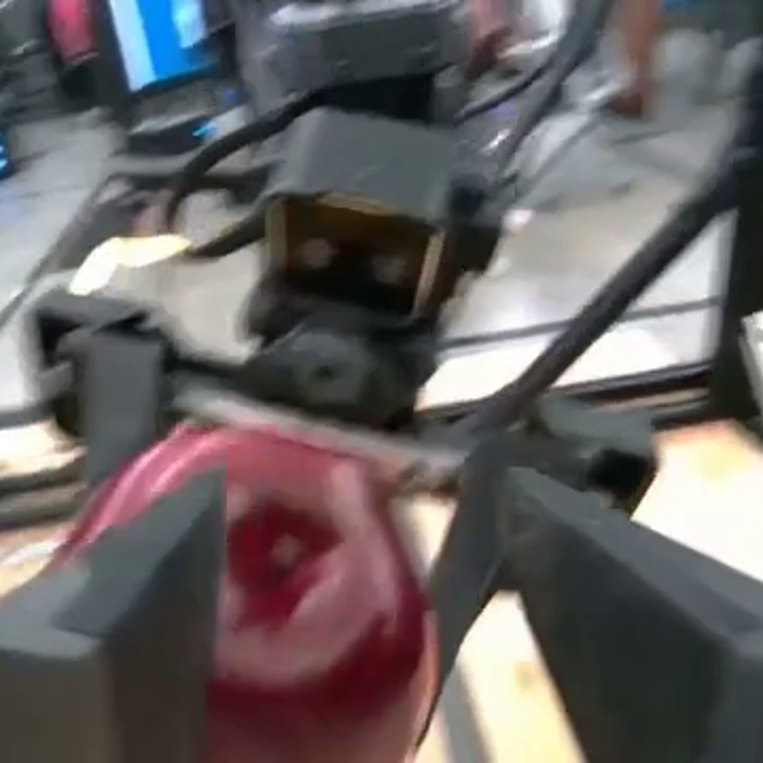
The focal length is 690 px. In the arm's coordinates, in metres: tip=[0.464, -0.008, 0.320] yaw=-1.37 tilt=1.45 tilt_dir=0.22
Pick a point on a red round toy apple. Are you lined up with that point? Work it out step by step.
Red round toy apple: pixel (325, 658)
Spot straight below the gripper: (375, 588)
Offset right in the image ~ -0.009 m
Offset up in the image ~ -0.008 m
Image right, in the arm's axes = (cos(yaw), sin(yaw)) = (cos(-1.37), sin(-1.37)) = (0.199, -0.980)
Image up, in the arm's axes = (-sin(yaw), cos(yaw)) = (0.980, 0.199)
Move = offset right * image right + offset up * image up = -0.009 * (0.199, -0.980) + (-0.008) * (0.980, 0.199) = (-0.010, 0.007) m
Goal = tip + move = (0.464, -0.008) + (-0.010, 0.007) = (0.454, -0.001) m
Length of the move = sqrt((-0.010)**2 + 0.007**2) = 0.012 m
Lined up (within 0.02 m)? 0.012 < 0.02, so yes
